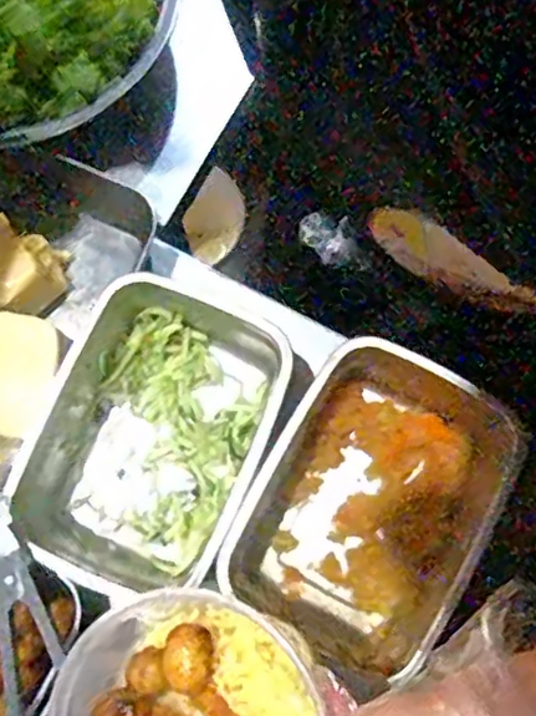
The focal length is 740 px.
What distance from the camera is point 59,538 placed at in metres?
0.50

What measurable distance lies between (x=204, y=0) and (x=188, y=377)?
302 millimetres

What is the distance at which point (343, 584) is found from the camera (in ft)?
1.63

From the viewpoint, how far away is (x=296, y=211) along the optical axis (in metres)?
0.49

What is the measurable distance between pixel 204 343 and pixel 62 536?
16.2 cm

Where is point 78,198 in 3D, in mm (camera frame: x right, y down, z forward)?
(-135, -114, 530)

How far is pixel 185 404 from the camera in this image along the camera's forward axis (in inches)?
20.75

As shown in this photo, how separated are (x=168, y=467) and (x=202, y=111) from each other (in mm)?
299

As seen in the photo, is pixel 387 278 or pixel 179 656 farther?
pixel 387 278

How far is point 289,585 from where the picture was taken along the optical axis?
501mm

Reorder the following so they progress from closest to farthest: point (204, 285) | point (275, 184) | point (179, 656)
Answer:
point (179, 656), point (275, 184), point (204, 285)

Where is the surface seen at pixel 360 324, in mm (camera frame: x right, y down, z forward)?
(62, -23, 500)

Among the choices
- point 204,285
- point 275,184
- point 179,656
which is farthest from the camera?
point 204,285

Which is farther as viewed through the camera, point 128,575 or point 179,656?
point 128,575

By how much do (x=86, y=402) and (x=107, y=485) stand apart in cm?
6.1

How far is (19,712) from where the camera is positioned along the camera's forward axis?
434 mm

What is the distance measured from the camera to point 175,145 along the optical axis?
61.1 cm

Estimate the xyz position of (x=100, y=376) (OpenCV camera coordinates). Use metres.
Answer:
(-0.113, 0.013, 0.500)

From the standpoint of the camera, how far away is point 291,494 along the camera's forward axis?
0.51 meters

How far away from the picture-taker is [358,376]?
519mm

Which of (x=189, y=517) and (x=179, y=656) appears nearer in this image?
(x=179, y=656)

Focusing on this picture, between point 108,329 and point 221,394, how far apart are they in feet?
0.30

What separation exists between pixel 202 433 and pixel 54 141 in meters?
0.22
